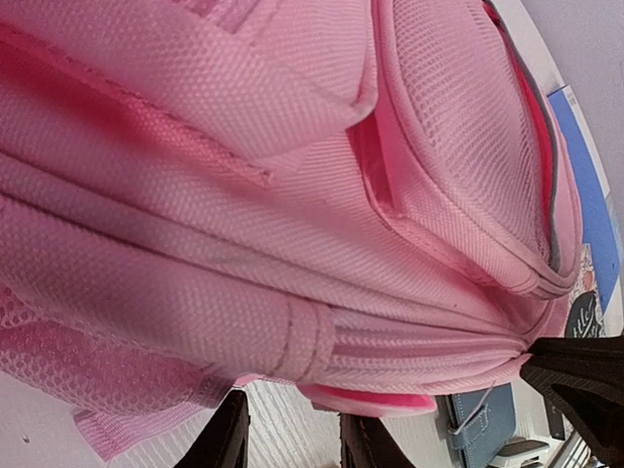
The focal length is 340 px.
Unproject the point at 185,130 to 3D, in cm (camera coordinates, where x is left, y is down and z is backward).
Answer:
(2.4, -2.0, -6.1)

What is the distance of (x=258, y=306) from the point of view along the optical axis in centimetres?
6.4

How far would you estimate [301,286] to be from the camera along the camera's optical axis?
0.07 m

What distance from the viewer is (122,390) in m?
0.08

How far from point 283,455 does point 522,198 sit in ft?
0.58

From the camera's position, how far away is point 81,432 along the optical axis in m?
0.12

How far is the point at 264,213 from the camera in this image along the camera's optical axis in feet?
0.22

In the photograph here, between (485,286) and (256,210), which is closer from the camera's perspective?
(256,210)

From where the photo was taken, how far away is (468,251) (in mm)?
86

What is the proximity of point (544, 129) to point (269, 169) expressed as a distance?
0.12 metres

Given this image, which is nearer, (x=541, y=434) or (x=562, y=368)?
(x=562, y=368)

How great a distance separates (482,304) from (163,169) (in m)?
0.09

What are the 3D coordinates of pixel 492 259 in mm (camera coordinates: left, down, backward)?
(-51, 7, -88)

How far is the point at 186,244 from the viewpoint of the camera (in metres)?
0.06

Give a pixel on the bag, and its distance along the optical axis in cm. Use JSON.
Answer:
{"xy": [287, 193], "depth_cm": 7.2}

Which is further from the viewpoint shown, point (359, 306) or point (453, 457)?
point (453, 457)

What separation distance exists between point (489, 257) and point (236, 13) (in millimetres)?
85

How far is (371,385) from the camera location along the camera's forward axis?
0.247ft
